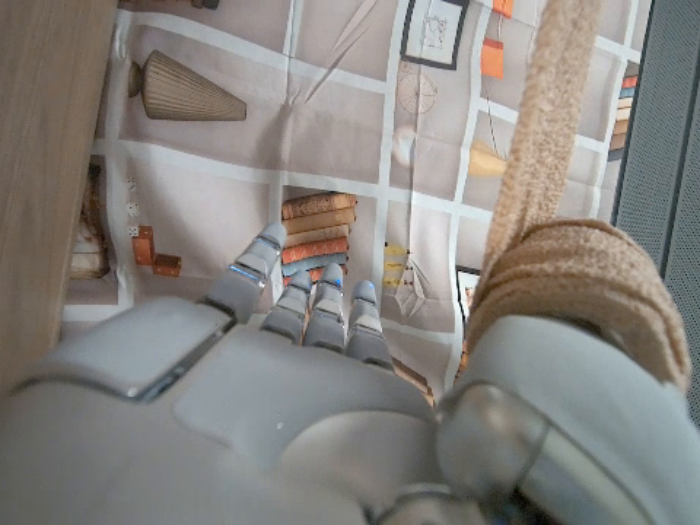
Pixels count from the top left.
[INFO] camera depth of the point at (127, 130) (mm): 403
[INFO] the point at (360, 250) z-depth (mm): 484
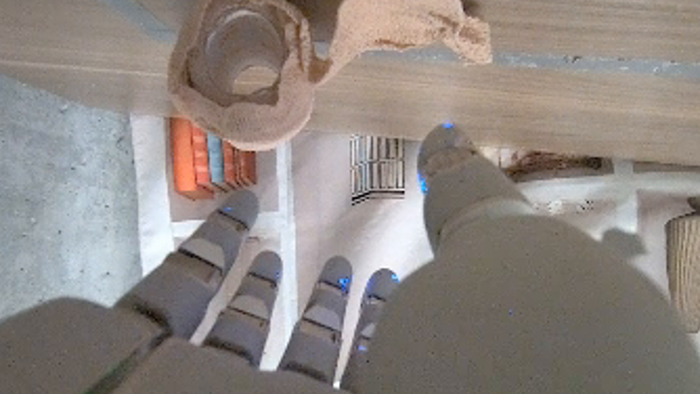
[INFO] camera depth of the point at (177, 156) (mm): 573
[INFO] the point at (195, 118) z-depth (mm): 206
